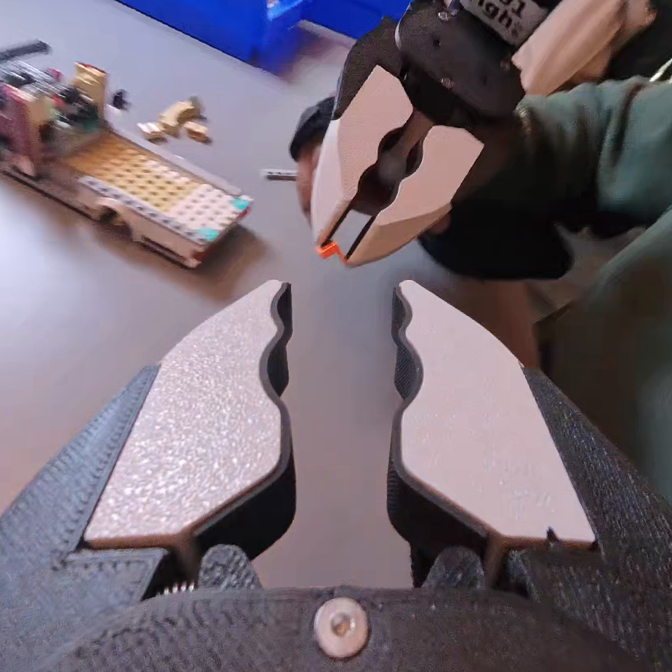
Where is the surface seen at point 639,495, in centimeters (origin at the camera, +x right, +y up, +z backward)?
(4.6, -2.4, -6.9)

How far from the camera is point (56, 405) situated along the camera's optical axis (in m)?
0.21

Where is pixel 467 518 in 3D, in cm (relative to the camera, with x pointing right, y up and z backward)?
(1.9, -2.6, -6.6)

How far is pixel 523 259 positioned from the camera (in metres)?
0.39

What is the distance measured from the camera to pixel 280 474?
7.3 cm

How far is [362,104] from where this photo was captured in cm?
20.1

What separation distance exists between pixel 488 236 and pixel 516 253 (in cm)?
2.8

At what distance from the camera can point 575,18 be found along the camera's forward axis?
3.511ft

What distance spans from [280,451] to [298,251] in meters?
0.27

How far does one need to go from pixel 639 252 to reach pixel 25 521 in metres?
0.36

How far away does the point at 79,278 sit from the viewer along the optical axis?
0.25 m

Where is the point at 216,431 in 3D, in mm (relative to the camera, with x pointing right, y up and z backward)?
(-21, -16, -80)

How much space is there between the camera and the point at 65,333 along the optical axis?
23.2 cm

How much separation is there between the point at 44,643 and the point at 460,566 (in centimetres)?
5.0

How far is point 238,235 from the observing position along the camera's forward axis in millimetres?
318

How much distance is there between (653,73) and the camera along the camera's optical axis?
3.783 ft
